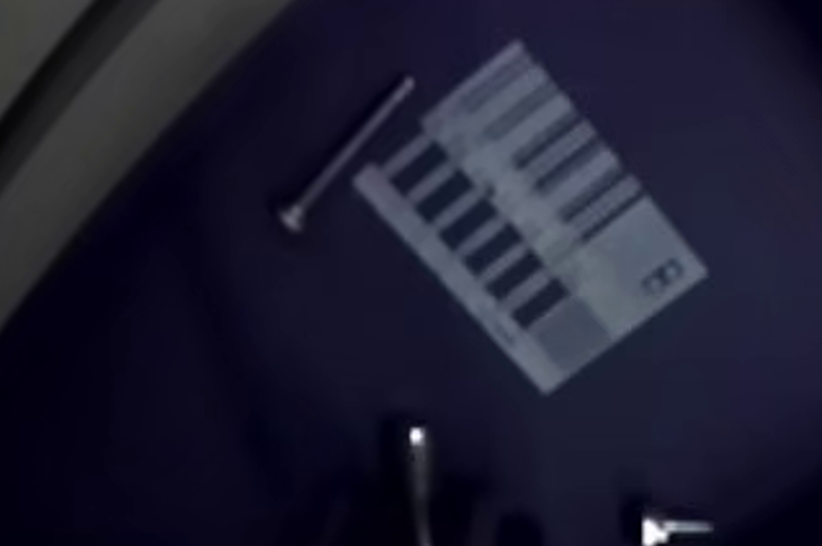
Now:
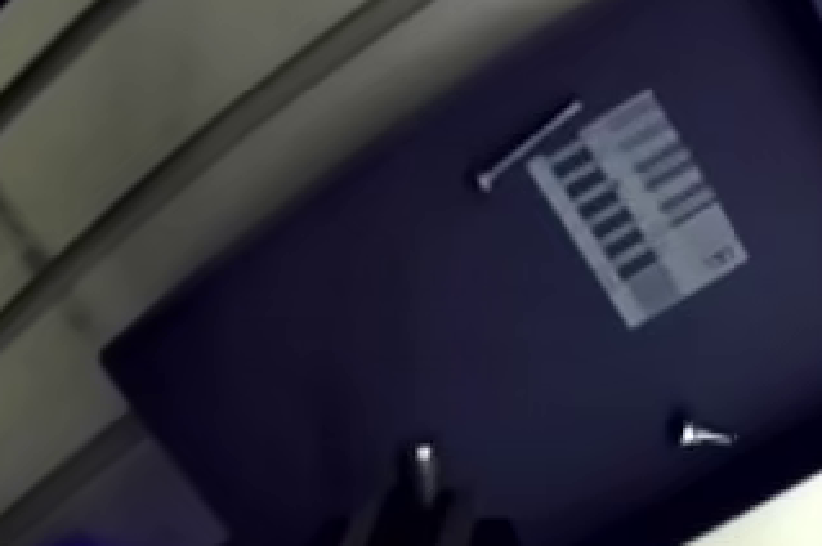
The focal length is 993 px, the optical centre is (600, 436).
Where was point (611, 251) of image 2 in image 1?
[498, 289]
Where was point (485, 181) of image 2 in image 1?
[293, 218]
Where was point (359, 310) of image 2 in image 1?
[174, 415]
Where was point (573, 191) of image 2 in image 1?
[427, 211]
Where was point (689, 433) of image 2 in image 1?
[652, 531]
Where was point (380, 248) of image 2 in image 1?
[179, 330]
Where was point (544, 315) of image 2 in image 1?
[420, 392]
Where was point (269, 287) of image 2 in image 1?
[58, 399]
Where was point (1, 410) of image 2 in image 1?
out of view
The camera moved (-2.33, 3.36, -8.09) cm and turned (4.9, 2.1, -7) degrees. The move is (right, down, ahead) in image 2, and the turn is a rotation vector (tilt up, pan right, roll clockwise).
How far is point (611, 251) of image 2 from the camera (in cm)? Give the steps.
Match in image 1: (498, 289)
Lens distortion: small
Corrected for the turn = (498, 289) rotated by (-4.9, -2.1, 7) degrees = (476, 361)
Disparity in x = 476 - 611 = -135 px
Pixels from centre = 476 - 600 = -124 px
Depth = (focal length × move right - pixels from centre × move ahead) / disparity = (993 × (-2.33) - (-124) × (-8.09)) / (-135) = (-2313.69 - 1003.16) / (-135) = -3316.85 / (-135) = 24.6 cm
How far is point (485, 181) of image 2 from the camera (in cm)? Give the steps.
Match in image 1: (293, 218)
Lens distortion: too large to triangulate
Estimated depth ≈ 23.2 cm
